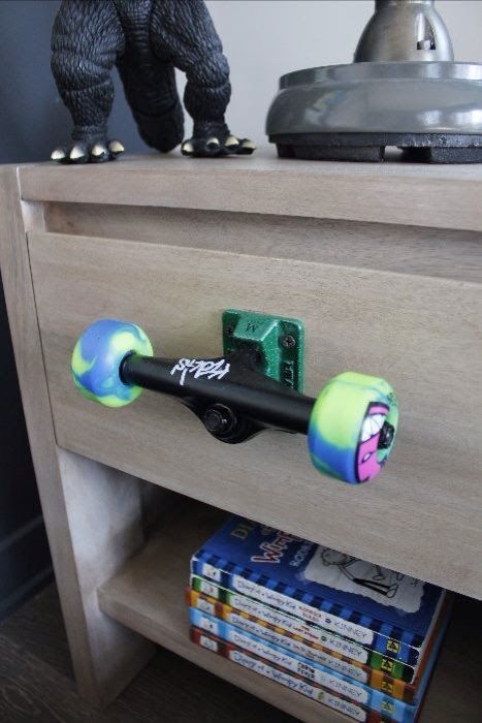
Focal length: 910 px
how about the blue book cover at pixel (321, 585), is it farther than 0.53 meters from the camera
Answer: yes
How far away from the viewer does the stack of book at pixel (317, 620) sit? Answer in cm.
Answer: 66.4
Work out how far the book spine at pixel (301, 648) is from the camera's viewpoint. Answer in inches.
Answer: 26.7
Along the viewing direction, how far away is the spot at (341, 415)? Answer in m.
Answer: 0.473
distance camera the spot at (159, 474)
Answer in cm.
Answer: 65.0
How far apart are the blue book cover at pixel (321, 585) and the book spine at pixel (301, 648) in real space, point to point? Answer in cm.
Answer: 4.9
